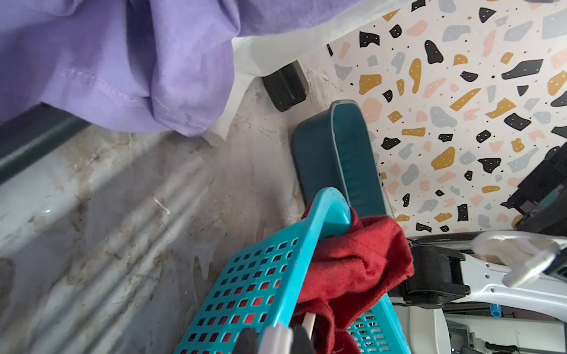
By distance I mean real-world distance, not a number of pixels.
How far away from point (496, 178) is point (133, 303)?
78.0cm

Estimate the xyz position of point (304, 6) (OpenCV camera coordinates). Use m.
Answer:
(0.010, -0.082, 0.145)

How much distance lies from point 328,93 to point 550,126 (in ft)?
1.510

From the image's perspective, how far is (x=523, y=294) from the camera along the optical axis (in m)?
0.400

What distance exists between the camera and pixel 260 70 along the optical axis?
29.4 centimetres

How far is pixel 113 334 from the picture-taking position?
156mm

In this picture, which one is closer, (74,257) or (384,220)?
(74,257)

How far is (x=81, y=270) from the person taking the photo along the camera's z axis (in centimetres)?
14.9

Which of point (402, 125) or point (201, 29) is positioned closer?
point (201, 29)

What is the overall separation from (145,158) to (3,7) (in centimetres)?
9.6

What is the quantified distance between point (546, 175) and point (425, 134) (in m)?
0.476

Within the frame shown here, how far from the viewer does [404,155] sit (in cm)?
70.0

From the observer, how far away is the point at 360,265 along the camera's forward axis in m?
0.211

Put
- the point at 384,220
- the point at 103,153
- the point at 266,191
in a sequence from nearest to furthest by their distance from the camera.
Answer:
1. the point at 103,153
2. the point at 384,220
3. the point at 266,191

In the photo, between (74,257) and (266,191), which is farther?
(266,191)

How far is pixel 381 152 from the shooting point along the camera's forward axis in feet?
2.341

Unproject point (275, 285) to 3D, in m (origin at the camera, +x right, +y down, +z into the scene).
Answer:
(-0.005, 0.060, 0.160)

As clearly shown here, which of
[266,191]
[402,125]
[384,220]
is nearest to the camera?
[384,220]

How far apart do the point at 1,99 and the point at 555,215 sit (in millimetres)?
294

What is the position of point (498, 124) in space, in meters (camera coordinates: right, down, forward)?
(0.457, -0.105, 0.599)

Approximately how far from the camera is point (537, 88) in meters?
0.545

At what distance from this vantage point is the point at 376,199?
477mm

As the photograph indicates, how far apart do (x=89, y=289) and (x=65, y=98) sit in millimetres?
97
